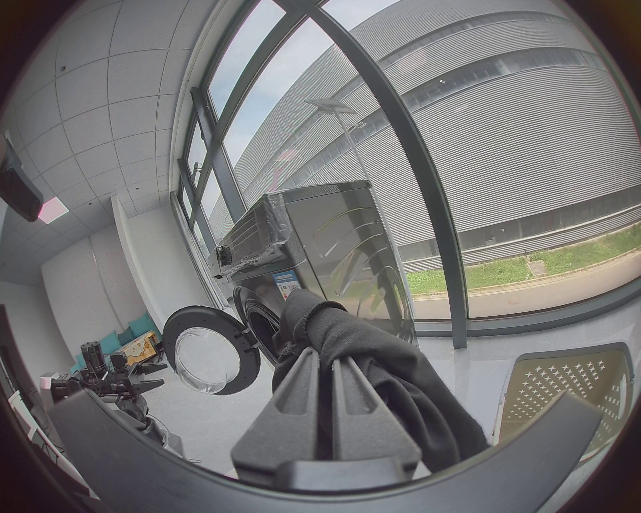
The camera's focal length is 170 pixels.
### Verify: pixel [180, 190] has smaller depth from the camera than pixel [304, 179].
No.

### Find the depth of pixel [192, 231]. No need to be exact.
That's 3387 millimetres.

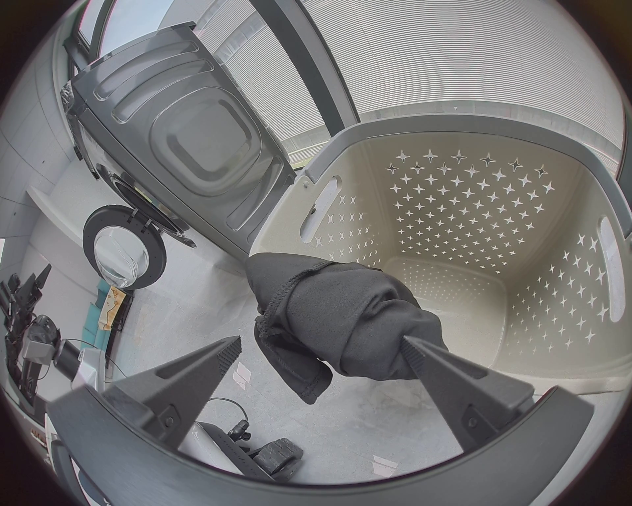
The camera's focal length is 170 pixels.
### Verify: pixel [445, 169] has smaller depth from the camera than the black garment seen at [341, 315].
No.

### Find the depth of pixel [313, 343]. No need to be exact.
That's 95 millimetres.

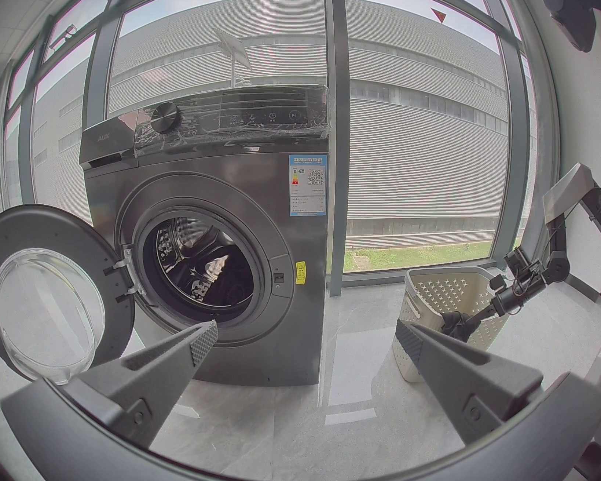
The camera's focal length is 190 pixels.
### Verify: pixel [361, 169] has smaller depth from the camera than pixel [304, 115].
No.

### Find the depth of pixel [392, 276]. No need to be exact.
That's 1143 millimetres.

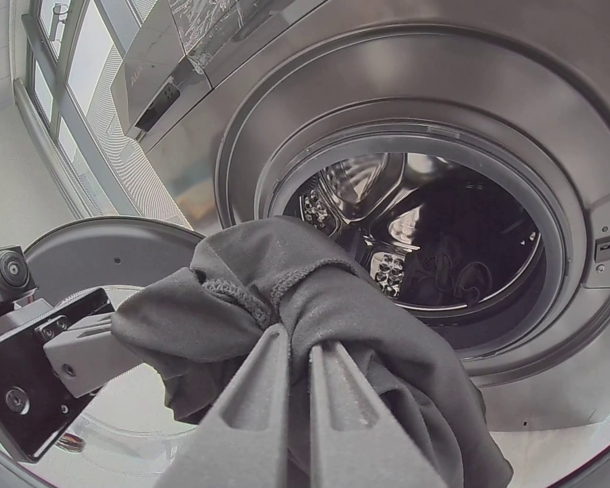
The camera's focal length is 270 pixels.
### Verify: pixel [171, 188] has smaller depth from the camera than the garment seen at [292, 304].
No.

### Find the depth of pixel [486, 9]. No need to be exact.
That's 96 millimetres.

